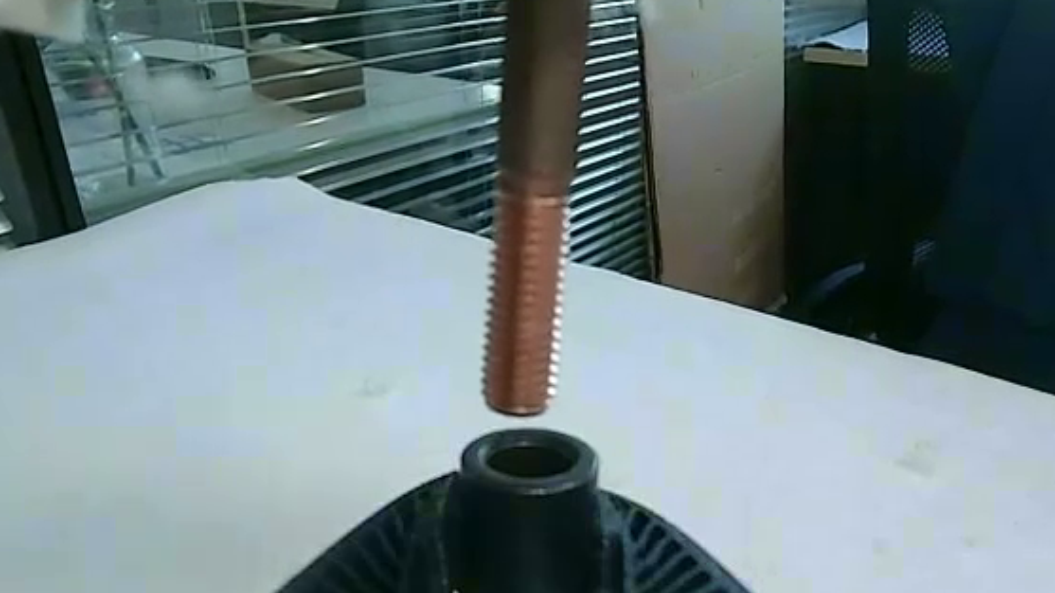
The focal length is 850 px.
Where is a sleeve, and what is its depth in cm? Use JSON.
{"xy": [527, 575], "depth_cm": 11.9}
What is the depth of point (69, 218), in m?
0.698
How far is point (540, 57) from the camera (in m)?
0.101
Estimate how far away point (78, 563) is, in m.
0.330
